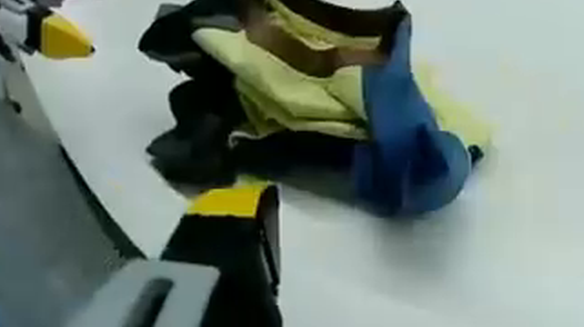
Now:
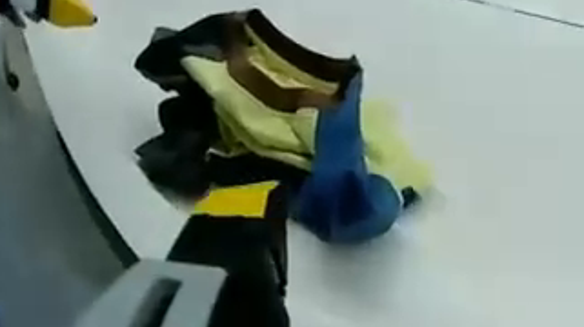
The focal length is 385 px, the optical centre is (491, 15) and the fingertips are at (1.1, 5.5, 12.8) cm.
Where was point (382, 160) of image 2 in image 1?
[443, 117]
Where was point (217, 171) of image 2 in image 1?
[244, 157]
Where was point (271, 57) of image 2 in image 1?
[296, 20]
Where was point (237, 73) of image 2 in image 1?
[260, 41]
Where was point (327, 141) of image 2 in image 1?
[379, 99]
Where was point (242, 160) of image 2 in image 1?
[275, 140]
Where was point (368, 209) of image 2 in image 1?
[443, 167]
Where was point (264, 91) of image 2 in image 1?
[294, 55]
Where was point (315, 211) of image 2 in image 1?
[376, 182]
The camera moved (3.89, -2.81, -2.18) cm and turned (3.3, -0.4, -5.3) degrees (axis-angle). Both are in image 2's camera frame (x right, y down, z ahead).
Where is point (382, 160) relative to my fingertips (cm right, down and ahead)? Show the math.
Match in image 1: (443, 117)
Lens distortion: too large to triangulate
Estimated depth ≈ 27.6 cm
Right of the camera ≈ -8.4 cm
Down from the camera ≈ 11.4 cm
Offset = (right, down, depth) − fingertips = (-8.4, 11.4, 27.6) − (1.1, 5.5, 12.8) = (-9.5, 5.9, 14.8) cm
Between the fingers? no
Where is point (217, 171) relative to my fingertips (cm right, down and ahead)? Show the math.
Match in image 1: (244, 157)
Lens distortion: too large to triangulate
Estimated depth ≈ 21.4 cm
Right of the camera ≈ -20.3 cm
Down from the camera ≈ 11.6 cm
Offset = (right, down, depth) − fingertips = (-20.3, 11.6, 21.4) − (1.1, 5.5, 12.8) = (-21.4, 6.1, 8.6) cm
Between the fingers? no
